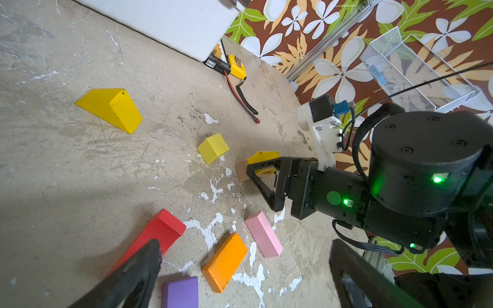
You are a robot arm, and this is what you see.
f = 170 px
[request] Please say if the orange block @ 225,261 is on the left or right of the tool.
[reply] The answer is left.
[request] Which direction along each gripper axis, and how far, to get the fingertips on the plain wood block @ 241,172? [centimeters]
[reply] Go 0.3 cm left, 7.0 cm down and 18.2 cm forward.
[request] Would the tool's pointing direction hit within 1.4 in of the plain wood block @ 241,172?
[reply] No
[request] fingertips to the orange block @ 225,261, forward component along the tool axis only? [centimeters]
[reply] 6.7 cm or so.
